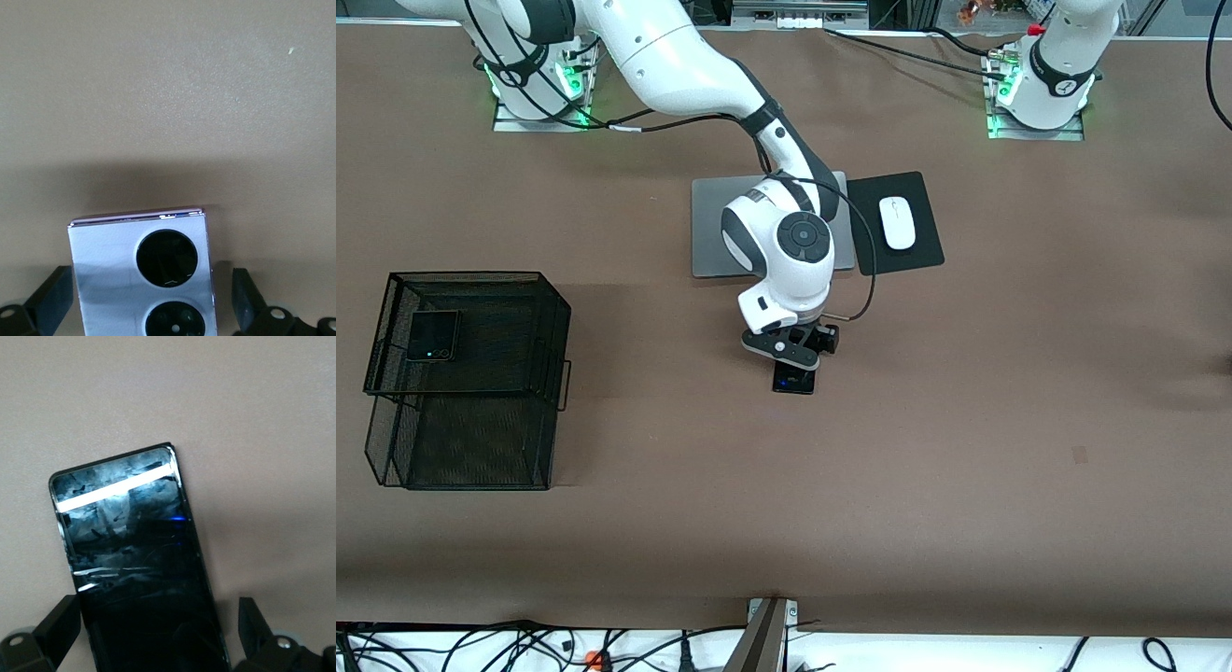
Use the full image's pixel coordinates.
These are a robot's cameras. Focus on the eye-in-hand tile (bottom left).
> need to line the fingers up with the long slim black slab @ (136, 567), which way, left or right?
left
